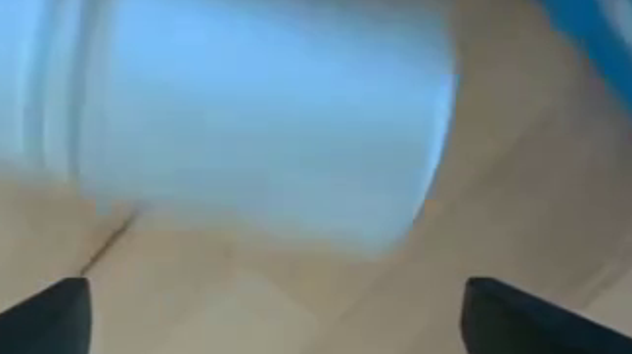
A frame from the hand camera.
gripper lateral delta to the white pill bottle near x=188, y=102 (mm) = 16 left
